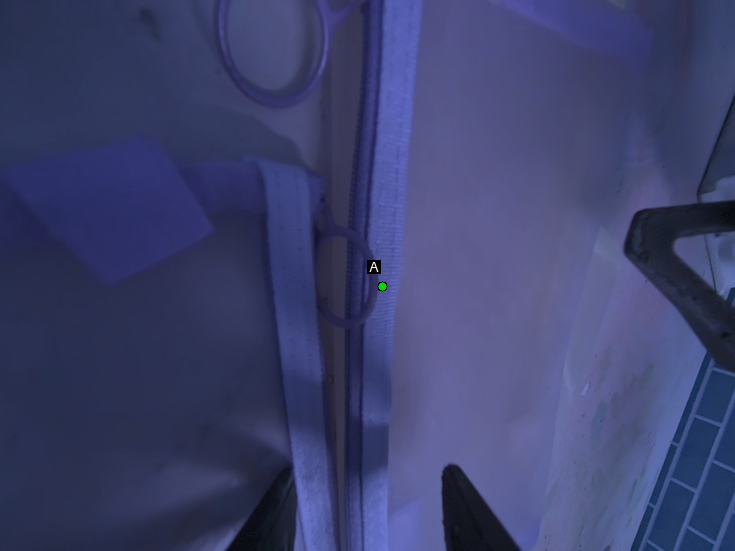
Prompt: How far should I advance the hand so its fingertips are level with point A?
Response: 0.7 inches

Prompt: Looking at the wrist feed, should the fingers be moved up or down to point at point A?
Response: Up

